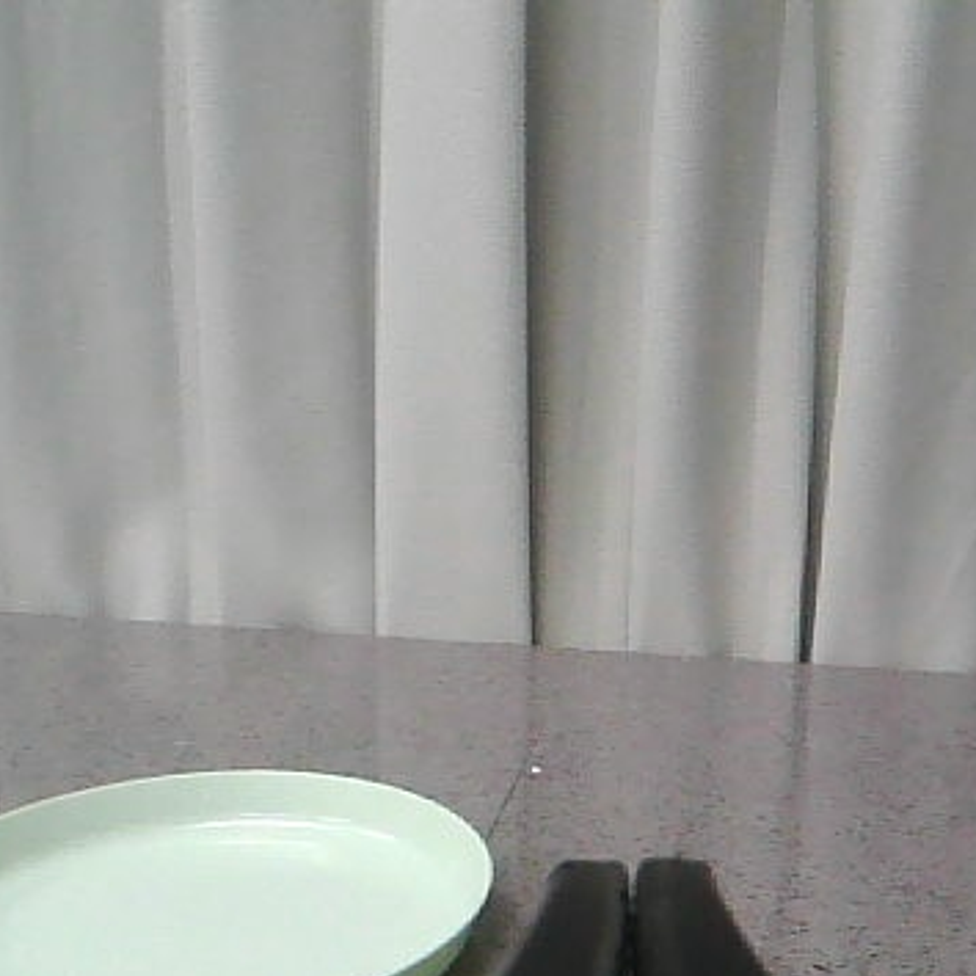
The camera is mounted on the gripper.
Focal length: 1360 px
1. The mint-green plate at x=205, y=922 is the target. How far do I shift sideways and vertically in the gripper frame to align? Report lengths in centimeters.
Move 13.9 centimeters left and 18.6 centimeters down.
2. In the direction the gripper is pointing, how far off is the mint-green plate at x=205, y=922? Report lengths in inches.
Looks like 11.2 inches.
